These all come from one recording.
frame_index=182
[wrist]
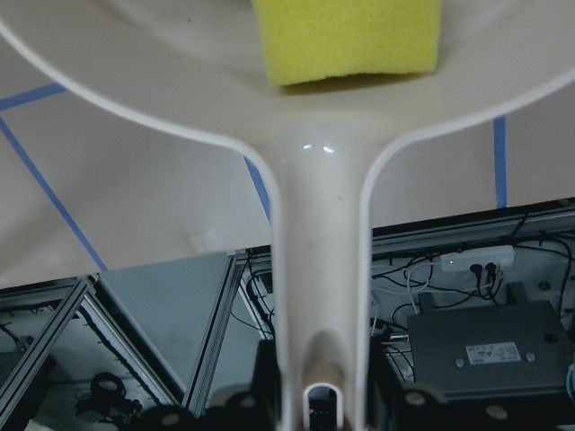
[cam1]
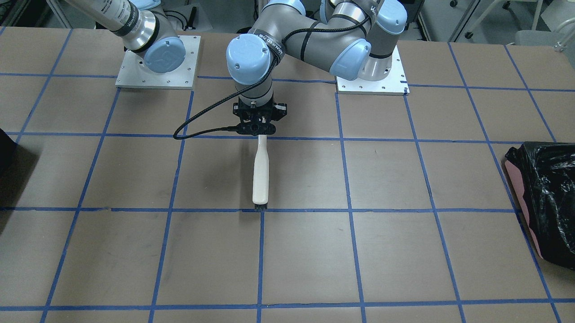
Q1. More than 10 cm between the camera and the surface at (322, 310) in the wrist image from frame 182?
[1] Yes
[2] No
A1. 1

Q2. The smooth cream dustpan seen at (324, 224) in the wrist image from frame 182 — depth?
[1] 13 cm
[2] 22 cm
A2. 1

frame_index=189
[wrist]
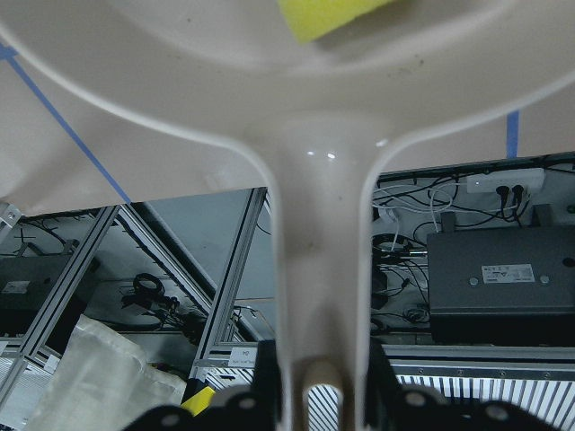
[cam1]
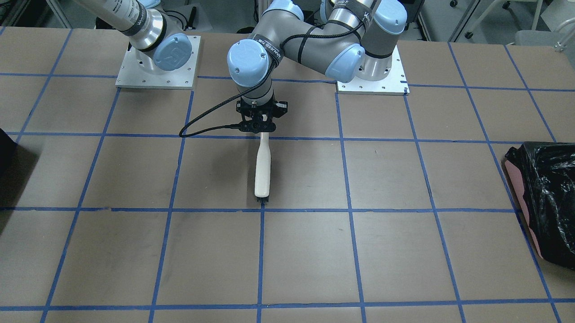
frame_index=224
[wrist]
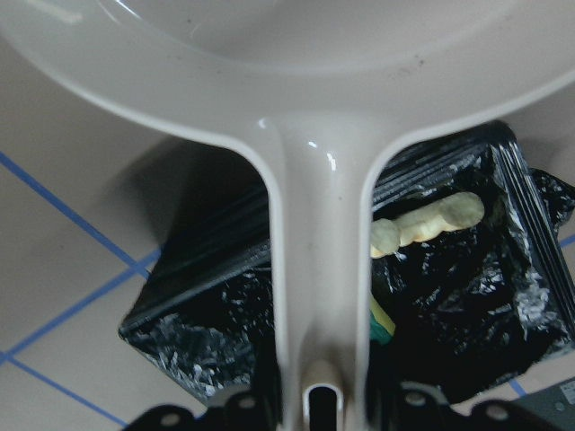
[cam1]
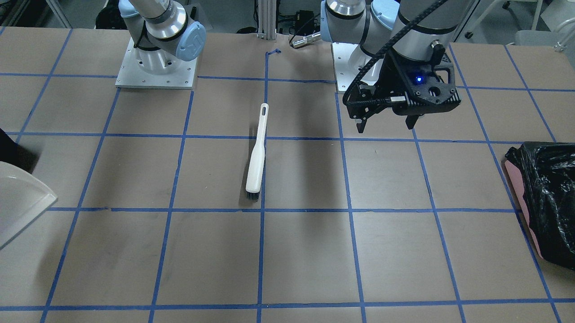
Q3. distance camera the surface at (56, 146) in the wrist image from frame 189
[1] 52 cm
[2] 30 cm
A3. 1

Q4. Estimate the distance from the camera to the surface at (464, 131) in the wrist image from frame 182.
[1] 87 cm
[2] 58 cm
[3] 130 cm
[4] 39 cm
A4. 4

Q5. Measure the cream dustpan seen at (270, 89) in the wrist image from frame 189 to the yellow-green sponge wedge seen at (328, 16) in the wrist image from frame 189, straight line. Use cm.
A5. 4 cm

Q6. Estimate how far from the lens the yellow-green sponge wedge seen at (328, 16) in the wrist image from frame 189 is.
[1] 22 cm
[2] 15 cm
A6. 2

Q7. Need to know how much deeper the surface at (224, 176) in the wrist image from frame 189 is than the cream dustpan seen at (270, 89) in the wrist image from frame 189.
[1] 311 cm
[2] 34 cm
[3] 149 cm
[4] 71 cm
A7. 2

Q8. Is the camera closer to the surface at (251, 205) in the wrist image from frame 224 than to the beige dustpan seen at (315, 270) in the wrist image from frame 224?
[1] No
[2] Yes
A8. 1

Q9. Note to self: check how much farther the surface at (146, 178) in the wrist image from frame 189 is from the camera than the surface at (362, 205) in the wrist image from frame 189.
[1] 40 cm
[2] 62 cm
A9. 1

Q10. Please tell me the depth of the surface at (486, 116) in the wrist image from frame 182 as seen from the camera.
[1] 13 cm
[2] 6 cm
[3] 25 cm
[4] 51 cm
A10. 1

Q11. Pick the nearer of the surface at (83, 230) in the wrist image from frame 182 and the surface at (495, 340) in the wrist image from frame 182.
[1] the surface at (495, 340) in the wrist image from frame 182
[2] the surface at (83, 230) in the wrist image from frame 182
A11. 2

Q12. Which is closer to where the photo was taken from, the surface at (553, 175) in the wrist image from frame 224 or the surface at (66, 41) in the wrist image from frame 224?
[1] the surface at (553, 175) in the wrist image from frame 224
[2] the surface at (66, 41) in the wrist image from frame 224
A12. 2

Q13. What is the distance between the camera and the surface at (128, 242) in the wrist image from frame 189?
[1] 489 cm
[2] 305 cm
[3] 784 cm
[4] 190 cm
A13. 4

